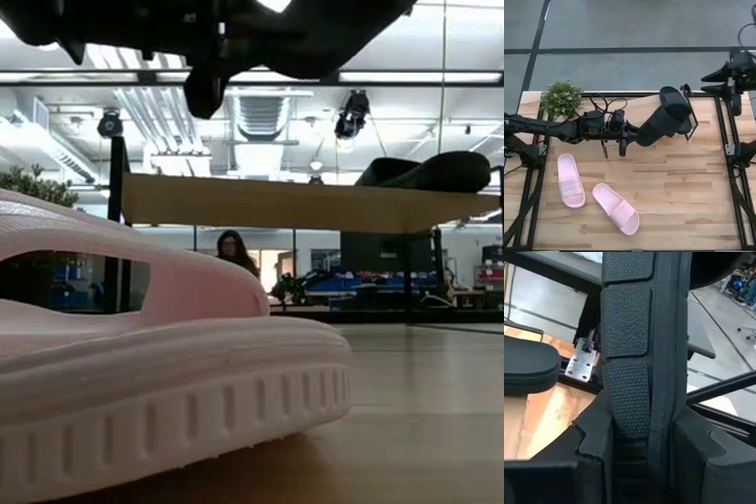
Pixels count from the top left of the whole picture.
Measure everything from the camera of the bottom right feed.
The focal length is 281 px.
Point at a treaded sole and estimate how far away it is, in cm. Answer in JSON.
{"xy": [631, 325], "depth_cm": 8.4}
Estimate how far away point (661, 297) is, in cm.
8.3
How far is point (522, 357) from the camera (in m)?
0.279
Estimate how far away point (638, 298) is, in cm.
8.4
